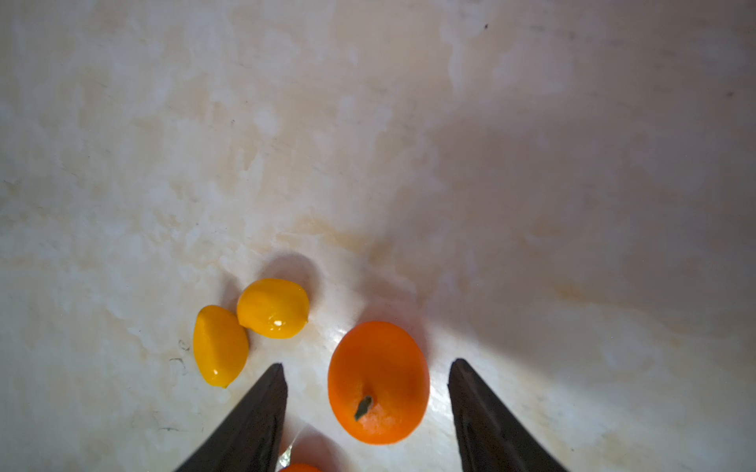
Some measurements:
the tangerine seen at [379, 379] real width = 4.1 cm
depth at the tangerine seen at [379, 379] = 10.2 cm
